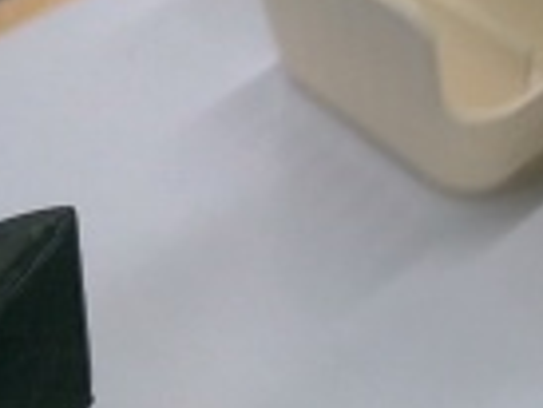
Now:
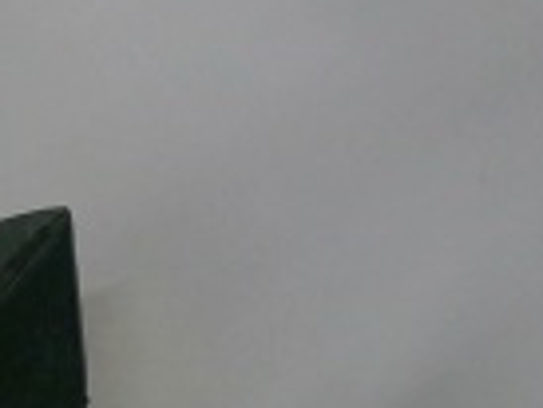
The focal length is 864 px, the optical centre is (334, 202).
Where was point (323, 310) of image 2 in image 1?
out of view
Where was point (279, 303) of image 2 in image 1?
out of view
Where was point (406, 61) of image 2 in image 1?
out of view
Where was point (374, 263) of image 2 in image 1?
out of view
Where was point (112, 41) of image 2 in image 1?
out of view
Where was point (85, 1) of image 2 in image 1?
out of view
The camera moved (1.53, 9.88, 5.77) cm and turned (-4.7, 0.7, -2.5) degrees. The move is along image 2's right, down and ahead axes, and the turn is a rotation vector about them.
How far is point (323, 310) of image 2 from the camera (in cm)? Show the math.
Same point in image 1: out of view, so can't triangulate
Depth ≈ 17.2 cm
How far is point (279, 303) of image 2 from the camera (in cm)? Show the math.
Same point in image 1: out of view, so can't triangulate
Depth ≈ 17.4 cm
